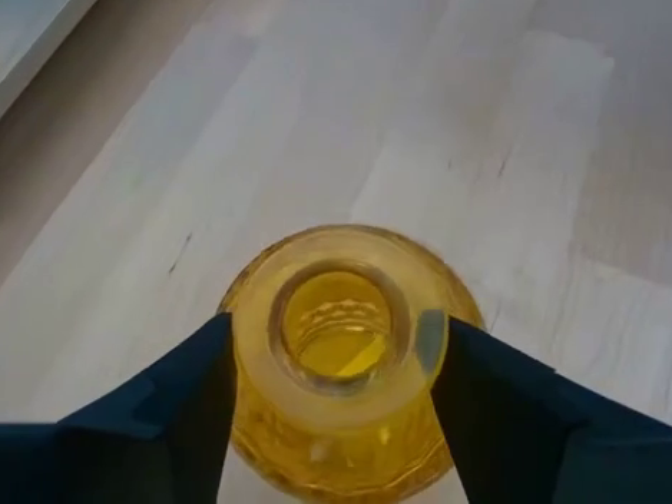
Quick one: gripper-relative move to the yellow vase at (333, 298), all three components?
To get to the yellow vase at (333, 298): 0.000 m to the right, 0.008 m up and 0.000 m forward.
